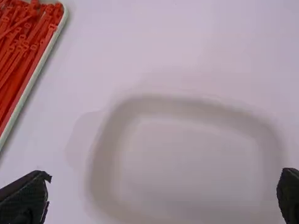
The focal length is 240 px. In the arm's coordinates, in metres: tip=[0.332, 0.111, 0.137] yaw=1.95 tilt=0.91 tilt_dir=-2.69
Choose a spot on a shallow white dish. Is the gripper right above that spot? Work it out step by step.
Shallow white dish: at (180, 160)
Going straight down, the gripper lands at: (180, 201)
Gap right in the image ~ 0.001 m
Gap up in the image ~ 0.041 m
Image right, in the arm's axes = (cos(yaw), sin(yaw)) = (cos(1.95), sin(1.95)) = (-0.370, 0.929)
Image up, in the arm's axes = (-sin(yaw), cos(yaw)) = (-0.929, -0.370)
Move = gap right * image right + gap up * image up = 0.001 * (-0.370, 0.929) + 0.041 * (-0.929, -0.370) = (-0.038, -0.014) m
Target = tip + move = (0.332, 0.111) + (-0.038, -0.014) = (0.294, 0.097) m
Distance to move = sqrt((-0.038)**2 + (-0.014)**2) = 0.040 m
Lined up (within 0.02 m)? 0.040 >= 0.02, so no
